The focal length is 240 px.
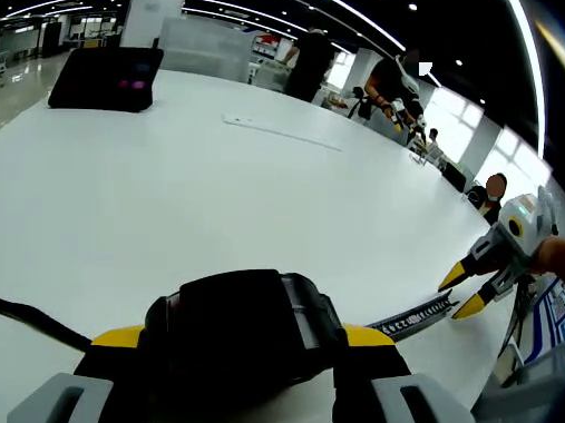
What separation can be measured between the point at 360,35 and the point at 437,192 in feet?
17.229

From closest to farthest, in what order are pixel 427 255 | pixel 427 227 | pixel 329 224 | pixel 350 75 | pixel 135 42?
pixel 329 224
pixel 427 255
pixel 427 227
pixel 135 42
pixel 350 75

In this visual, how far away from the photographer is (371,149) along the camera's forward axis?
78.5 centimetres

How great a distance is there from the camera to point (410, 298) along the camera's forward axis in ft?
0.790

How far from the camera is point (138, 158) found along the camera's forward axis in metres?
0.244

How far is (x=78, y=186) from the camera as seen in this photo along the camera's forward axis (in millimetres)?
171

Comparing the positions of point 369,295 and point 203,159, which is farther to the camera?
point 203,159

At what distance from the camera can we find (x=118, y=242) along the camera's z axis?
0.152 meters

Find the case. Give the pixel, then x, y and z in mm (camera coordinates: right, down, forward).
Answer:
(235, 322), at (-15, 37, 72)

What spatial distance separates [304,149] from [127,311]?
0.431 m

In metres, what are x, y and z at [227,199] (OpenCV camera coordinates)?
(-0.058, -0.013, 0.248)

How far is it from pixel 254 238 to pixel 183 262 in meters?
0.073

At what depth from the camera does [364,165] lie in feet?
1.893

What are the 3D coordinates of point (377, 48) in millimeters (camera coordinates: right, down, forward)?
(2439, -3905, 4361)

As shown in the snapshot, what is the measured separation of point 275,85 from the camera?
105.82 inches

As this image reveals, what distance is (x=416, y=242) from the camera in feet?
1.191

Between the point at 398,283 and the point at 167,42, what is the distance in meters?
1.129

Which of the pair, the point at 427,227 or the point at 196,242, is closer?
the point at 196,242
